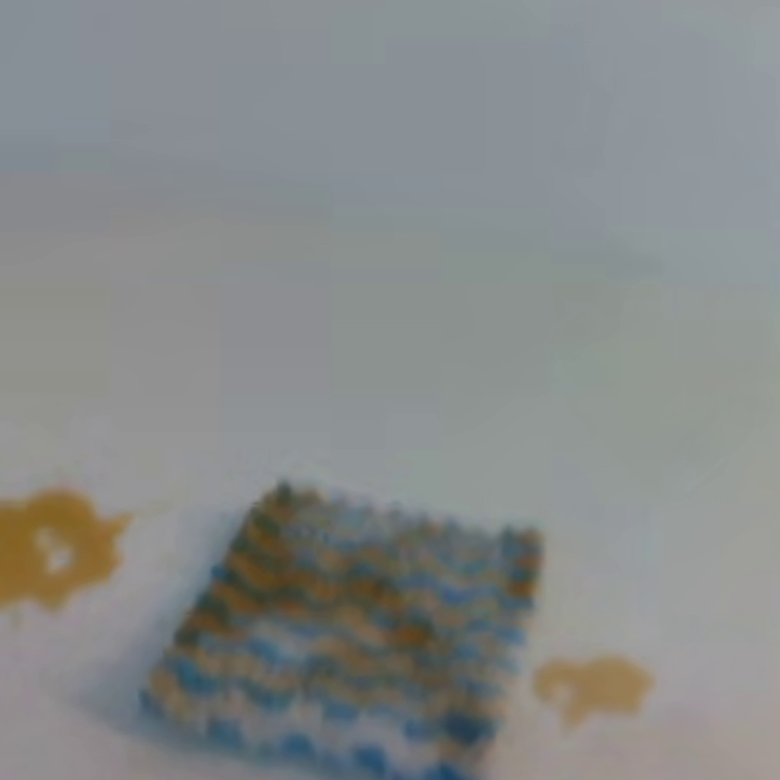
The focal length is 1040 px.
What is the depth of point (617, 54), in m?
0.526
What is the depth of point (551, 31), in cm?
52.4
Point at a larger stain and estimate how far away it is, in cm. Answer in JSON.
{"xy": [52, 544], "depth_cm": 35.5}
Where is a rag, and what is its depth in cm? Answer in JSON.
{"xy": [353, 634], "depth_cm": 33.7}
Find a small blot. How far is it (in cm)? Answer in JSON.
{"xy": [589, 686], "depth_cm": 34.2}
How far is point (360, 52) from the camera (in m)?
0.534
